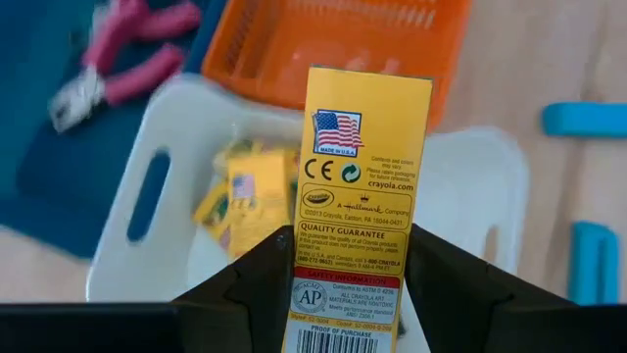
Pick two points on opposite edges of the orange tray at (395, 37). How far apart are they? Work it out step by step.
Physical span ~ 15.3 cm
Opposite edges: (216, 29), (455, 65)
Span in the image = sqrt((455 - 216)**2 + (65 - 29)**2) = 242 px
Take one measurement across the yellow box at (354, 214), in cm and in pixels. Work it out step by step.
Physical span ~ 3.5 cm
Opposite edges: (296, 208), (412, 221)
Span in the image = sqrt((412 - 296)**2 + (221 - 208)**2) = 117 px
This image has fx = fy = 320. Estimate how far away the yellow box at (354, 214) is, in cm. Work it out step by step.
Depth = focal length * physical span / span in the image = 320 * 3.5 / 117 = 9.6 cm
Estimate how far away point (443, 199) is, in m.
0.215
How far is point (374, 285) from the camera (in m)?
0.097
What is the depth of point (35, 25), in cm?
27.3
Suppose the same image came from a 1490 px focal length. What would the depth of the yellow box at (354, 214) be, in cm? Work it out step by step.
Depth = focal length * physical span / span in the image = 1490 * 3.5 / 117 = 44.6 cm
